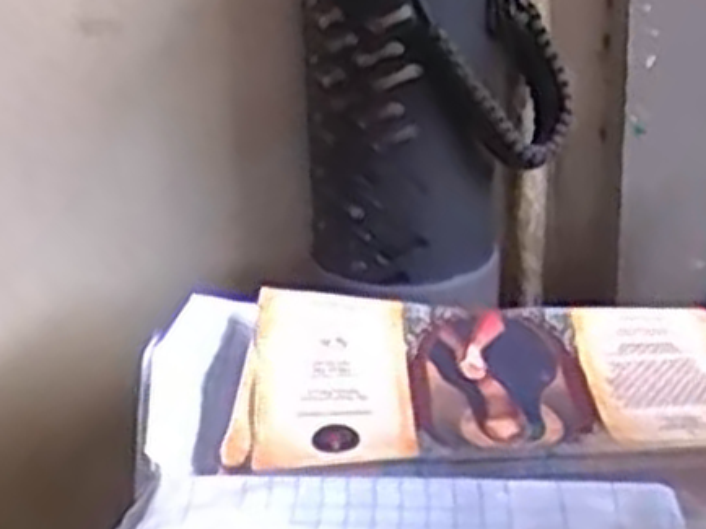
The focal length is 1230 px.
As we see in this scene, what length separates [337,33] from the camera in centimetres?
56.1

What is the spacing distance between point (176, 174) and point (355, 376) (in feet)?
0.66

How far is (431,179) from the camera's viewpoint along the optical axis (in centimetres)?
58.6

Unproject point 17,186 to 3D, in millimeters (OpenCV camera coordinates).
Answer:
(-183, -43, 676)

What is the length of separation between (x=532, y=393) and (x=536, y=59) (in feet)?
0.56

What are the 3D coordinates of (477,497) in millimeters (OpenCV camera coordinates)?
(47, 88, 470)

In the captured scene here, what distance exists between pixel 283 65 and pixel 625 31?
0.18 meters

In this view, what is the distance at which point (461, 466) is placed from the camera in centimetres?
48.5

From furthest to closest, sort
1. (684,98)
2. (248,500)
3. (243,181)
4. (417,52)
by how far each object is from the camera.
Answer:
(243,181)
(684,98)
(417,52)
(248,500)

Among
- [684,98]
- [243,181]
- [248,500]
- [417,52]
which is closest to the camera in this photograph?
[248,500]

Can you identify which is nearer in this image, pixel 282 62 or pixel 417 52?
pixel 417 52

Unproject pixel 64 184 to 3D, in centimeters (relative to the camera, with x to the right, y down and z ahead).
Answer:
(-15.8, -4.4, 67.7)

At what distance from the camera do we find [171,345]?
1.951 feet

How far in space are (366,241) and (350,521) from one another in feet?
0.57

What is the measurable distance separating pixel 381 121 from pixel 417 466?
0.546 ft

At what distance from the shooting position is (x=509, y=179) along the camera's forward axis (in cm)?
64.7

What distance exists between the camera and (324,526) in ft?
1.49

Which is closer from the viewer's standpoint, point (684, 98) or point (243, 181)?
point (684, 98)

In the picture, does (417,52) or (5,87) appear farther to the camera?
(5,87)

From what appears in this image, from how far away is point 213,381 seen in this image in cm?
55.6

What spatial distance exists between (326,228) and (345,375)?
0.10 metres

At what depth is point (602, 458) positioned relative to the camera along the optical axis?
19.05 inches

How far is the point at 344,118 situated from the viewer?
57.5cm
